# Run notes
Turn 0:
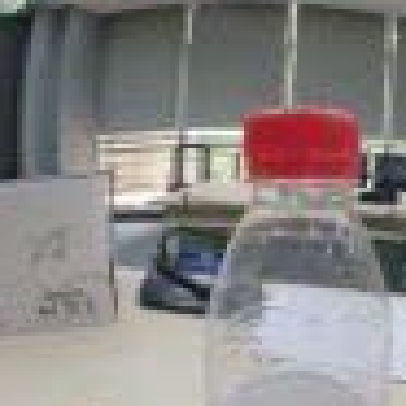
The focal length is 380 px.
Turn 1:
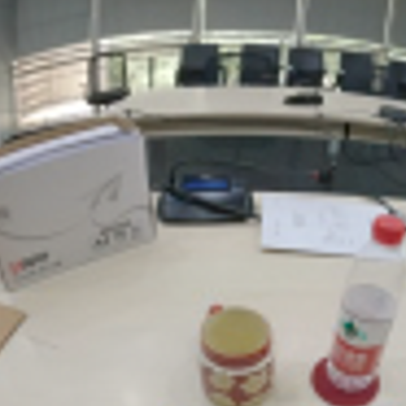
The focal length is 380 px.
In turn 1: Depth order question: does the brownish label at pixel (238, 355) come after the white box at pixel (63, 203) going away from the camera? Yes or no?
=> No
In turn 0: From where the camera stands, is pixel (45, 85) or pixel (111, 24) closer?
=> Looks like pixel (45, 85).
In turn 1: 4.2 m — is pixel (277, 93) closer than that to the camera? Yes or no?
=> Yes
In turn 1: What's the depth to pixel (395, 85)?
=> Around 4.66 m.
